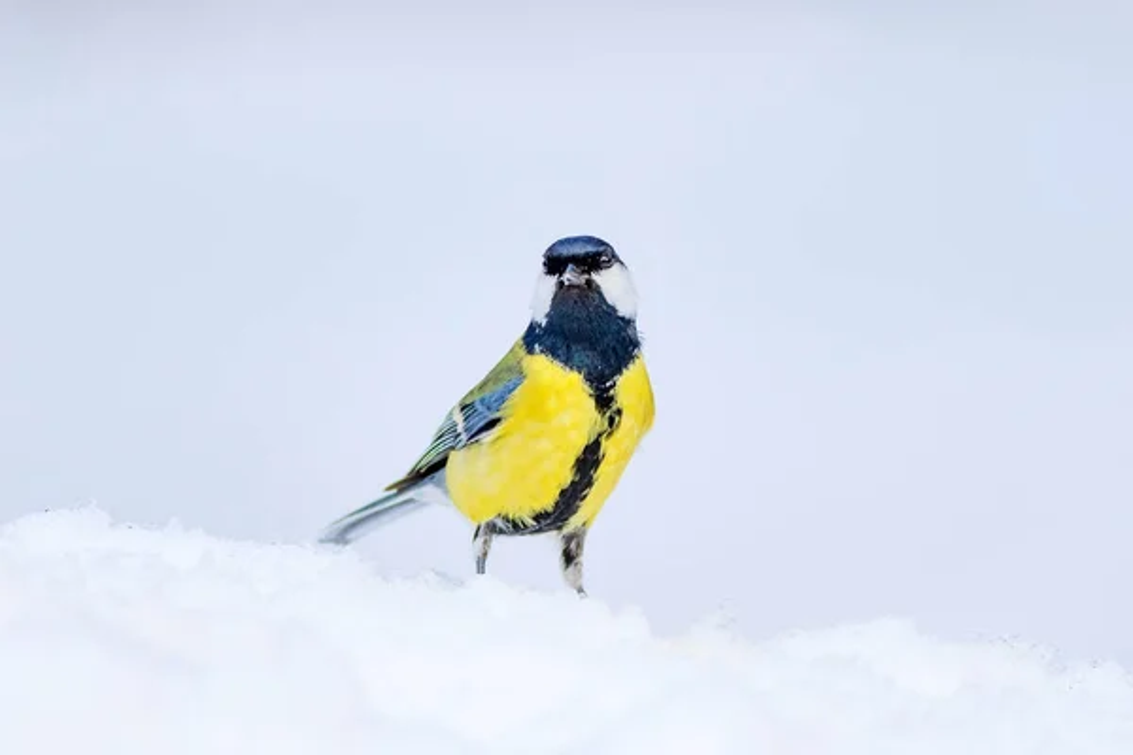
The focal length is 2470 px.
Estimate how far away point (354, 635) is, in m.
0.553
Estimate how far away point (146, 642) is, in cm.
52.8
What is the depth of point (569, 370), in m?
0.697
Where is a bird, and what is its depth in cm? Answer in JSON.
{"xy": [539, 418], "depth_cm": 69.6}
